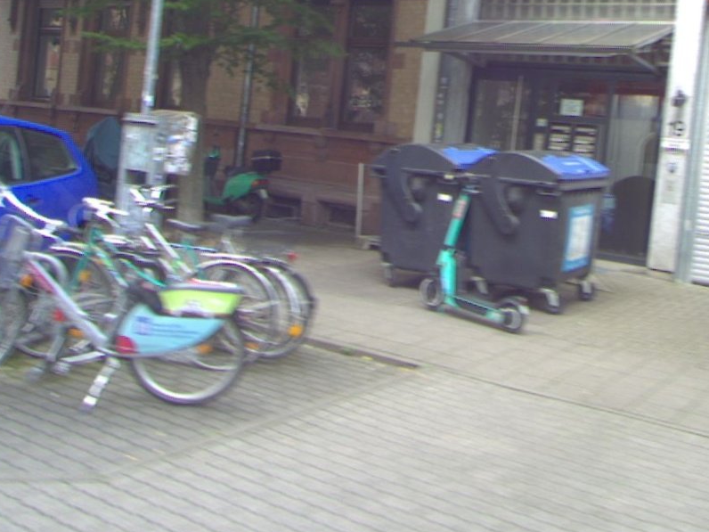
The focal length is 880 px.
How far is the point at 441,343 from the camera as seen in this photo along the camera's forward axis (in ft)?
22.4

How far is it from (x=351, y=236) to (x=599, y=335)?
6.14 meters

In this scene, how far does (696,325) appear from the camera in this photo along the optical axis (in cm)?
820

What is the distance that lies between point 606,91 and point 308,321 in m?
9.05

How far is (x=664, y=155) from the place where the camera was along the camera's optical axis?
10879 millimetres

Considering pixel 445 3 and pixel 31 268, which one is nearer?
pixel 31 268

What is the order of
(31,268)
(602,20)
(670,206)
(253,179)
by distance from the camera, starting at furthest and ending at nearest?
(253,179) > (602,20) > (670,206) > (31,268)

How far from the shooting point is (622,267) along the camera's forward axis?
454 inches

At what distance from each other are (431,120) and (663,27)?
363 centimetres

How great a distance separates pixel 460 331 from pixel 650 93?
741cm

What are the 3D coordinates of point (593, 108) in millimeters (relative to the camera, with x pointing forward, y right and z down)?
(13457, 3784, -2391)

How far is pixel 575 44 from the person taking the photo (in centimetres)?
1023

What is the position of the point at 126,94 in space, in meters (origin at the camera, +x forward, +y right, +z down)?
(16.71, -4.24, -3.11)

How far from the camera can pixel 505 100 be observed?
45.8ft

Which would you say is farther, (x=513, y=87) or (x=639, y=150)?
(x=513, y=87)

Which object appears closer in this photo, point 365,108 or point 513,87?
point 513,87

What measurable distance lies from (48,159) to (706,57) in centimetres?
778

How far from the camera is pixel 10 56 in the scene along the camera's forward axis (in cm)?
1888

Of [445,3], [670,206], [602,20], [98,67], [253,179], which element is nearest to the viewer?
[670,206]

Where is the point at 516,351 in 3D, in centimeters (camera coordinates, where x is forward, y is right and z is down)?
(672, 125, 63)

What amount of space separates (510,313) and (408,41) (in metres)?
6.98

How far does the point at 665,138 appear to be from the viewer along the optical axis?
427 inches

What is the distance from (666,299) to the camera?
9.33m
